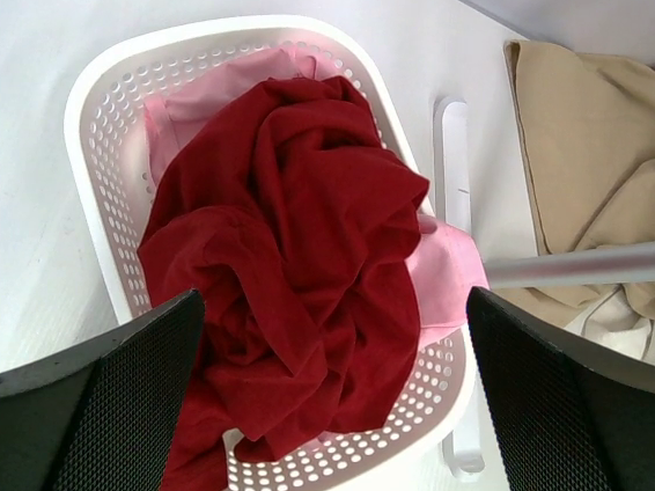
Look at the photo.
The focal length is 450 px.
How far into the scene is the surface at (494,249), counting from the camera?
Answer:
Close to 474mm.
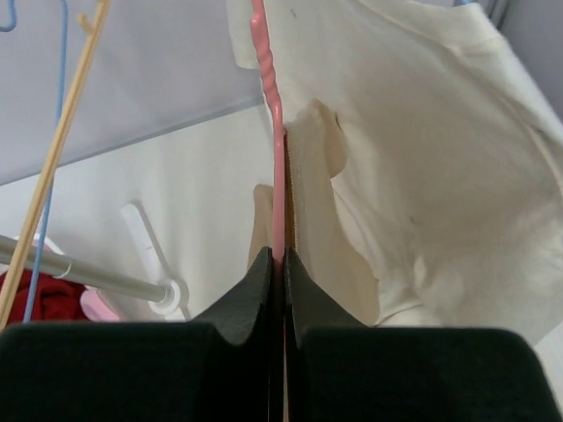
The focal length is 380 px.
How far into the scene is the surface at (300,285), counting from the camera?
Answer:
Close to 104mm.
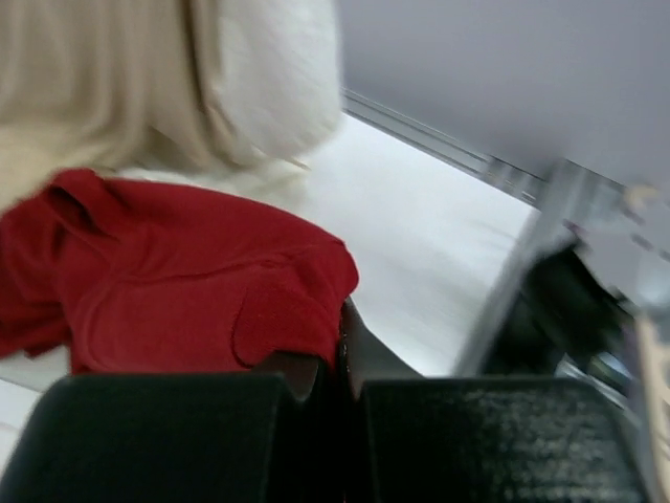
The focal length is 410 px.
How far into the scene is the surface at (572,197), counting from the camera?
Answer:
Close to 539mm.
